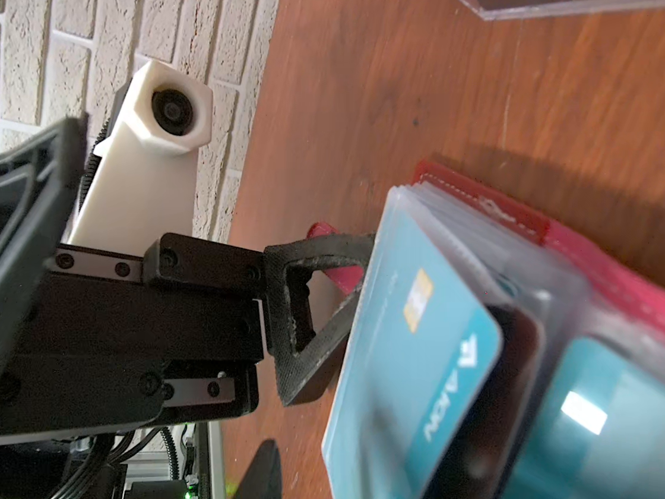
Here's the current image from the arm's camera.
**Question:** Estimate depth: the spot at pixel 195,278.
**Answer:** 16.3 cm.

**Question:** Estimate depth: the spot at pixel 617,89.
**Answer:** 7.9 cm.

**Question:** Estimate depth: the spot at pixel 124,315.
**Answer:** 14.7 cm.

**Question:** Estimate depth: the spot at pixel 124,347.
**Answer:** 14.3 cm.

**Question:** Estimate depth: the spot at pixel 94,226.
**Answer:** 15.6 cm.

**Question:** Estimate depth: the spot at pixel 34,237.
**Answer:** 7.4 cm.

